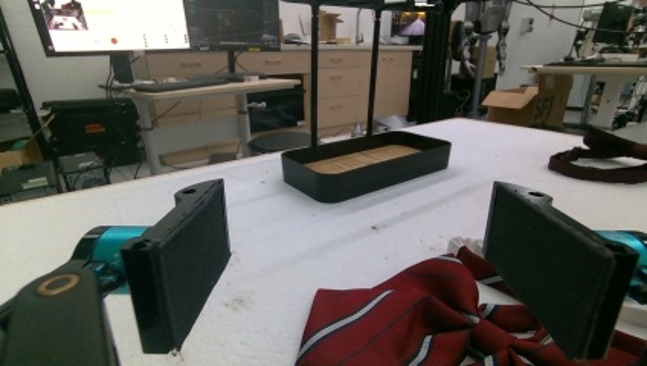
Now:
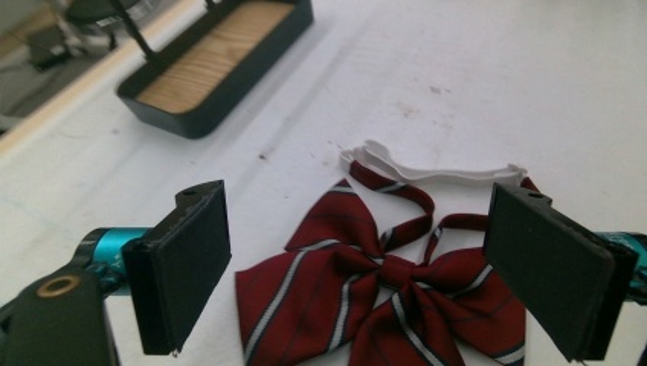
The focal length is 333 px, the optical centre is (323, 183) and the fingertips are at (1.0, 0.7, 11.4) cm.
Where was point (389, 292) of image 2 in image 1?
[481, 355]
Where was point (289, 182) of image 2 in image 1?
[393, 249]
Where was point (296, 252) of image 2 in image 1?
[384, 290]
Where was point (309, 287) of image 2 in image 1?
[388, 318]
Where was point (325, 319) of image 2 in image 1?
[399, 352]
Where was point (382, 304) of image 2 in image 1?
[470, 364]
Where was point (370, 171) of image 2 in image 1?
[477, 257]
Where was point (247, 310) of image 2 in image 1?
[318, 316]
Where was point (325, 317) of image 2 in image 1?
[399, 351]
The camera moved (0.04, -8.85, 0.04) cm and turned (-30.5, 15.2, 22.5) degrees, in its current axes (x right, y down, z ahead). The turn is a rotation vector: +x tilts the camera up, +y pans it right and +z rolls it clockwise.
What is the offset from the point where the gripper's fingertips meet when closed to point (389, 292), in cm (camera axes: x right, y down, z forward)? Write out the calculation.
Match in image 1: (481, 355)
Lens distortion: small
Without the rotation = (481, 355) rotated by (30.5, -15.2, -22.5) degrees = (388, 117)
Shift in y = 117 - 292 = -175 px
Pixels from centre = 117 - 183 = -66 px
Depth = (focal length * move down - pixels from centre * move ahead) / shift = (333 * (-8.85) - (-66) * 0.04) / (-175) = (-2947.05 - (-2.64)) / (-175) = -2944.41 / (-175) = 16.8 cm
Right of the camera = (x - centre x) * depth / focal length = (389 - 323) * 16.8 / 333 = 3.3 cm
Down from the camera = (y - centre y) * depth / focal length = (292 - 183) * 16.8 / 333 = 5.5 cm
From the fingertips = (right, down, depth) - fingertips = (3.3, 5.5, 16.8) - (1.0, 0.7, 11.4) = (2.3, 4.8, 5.4) cm
Between the fingers? no
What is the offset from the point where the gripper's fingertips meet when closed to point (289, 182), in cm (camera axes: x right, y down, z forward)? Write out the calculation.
Match in image 1: (393, 249)
Lens distortion: small
Without the rotation = (393, 249) rotated by (30.5, -15.2, -22.5) degrees = (289, 55)
Shift in y = 55 - 182 = -127 px
Pixels from centre = 55 - 183 = -128 px
Depth = (focal length * move down - pixels from centre * move ahead) / shift = (333 * (-8.85) - (-128) * 0.04) / (-127) = (-2947.05 - (-5.12)) / (-127) = -2941.93 / (-127) = 23.2 cm
Right of the camera = (x - centre x) * depth / focal length = (289 - 323) * 23.2 / 333 = -2.4 cm
Down from the camera = (y - centre y) * depth / focal length = (182 - 183) * 23.2 / 333 = -0.1 cm
From the fingertips = (right, down, depth) - fingertips = (-2.4, -0.1, 23.2) - (1.0, 0.7, 11.4) = (-3.4, -0.8, 11.8) cm
Between the fingers? no
